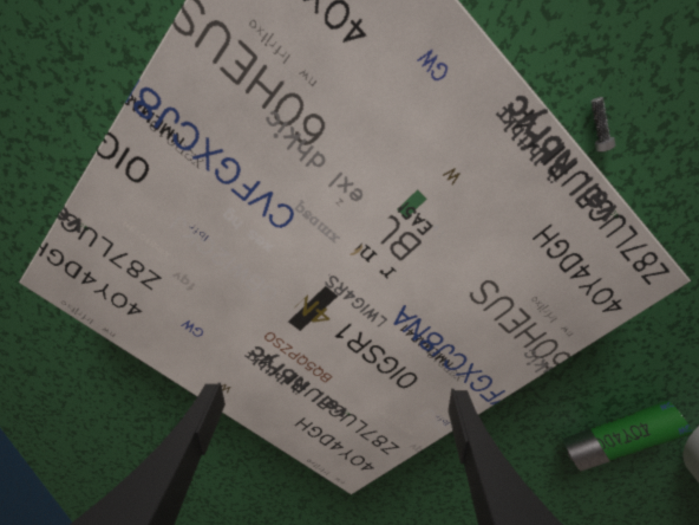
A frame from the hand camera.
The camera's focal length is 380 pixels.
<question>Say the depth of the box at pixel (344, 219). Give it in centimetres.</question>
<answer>16.6 cm</answer>
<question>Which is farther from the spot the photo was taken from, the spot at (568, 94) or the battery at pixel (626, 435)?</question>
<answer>the battery at pixel (626, 435)</answer>
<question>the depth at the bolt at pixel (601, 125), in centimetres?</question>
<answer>17.7 cm</answer>
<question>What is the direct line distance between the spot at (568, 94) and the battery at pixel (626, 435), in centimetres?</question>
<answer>21.5 cm</answer>
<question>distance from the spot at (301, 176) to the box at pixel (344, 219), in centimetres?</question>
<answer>2.5 cm</answer>
